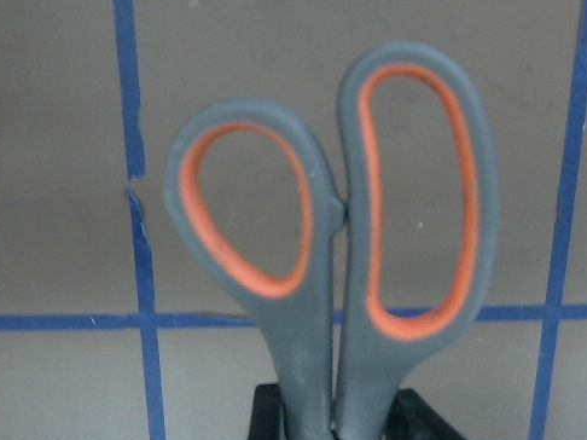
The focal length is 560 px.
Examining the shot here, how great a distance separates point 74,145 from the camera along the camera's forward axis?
30.0 centimetres

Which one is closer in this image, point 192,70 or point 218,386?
point 192,70

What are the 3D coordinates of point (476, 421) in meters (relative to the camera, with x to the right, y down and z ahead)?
(0.115, 0.126, 0.352)

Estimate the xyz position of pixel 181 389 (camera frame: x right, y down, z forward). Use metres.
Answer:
(-0.068, 0.103, 0.341)

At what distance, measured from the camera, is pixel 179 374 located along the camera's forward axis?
0.338m

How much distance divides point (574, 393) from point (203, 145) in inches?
11.56

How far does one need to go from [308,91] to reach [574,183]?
15.7cm

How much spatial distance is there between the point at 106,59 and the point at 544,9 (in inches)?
8.90

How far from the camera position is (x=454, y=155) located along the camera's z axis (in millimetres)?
305

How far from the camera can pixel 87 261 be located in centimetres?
31.7

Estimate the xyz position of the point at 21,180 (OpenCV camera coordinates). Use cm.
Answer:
(-14.7, -2.1, 30.4)

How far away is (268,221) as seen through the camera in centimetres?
31.3

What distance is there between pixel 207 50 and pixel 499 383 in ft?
0.854

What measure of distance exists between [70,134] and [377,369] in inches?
8.80

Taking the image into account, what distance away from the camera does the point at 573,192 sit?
0.313 meters

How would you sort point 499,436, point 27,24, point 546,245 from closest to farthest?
1. point 27,24
2. point 546,245
3. point 499,436

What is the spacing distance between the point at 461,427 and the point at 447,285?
9.7 cm

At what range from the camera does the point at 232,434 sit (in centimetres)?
35.0

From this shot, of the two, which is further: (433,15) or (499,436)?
(499,436)

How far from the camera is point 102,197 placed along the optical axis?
1.009 ft

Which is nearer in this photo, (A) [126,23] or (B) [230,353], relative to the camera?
(A) [126,23]

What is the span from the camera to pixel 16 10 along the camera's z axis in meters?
0.281

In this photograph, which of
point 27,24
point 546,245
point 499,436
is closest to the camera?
point 27,24
